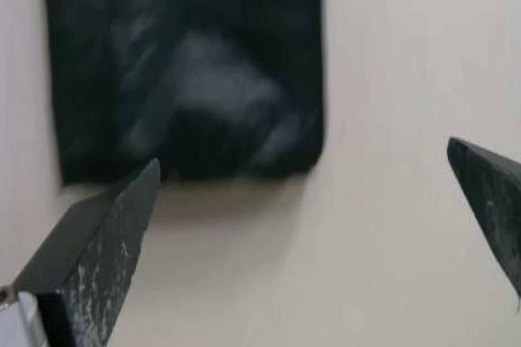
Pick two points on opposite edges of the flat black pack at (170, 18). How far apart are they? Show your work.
Actual size ≈ 31.6 cm
Opposite edges: (48, 21), (321, 16)
Size in the image = √((321 - 48)² + (21 - 16)²) = 273 px
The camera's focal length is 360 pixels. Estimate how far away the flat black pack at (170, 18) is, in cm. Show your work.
Depth = focal length · actual size / size in the image = 360 · 31.6 / 273 = 41.7 cm
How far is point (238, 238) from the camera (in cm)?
49.9
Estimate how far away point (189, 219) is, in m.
0.49
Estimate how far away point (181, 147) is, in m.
0.40
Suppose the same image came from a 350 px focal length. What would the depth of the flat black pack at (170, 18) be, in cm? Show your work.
Depth = focal length · actual size / size in the image = 350 · 31.6 / 273 = 40.5 cm
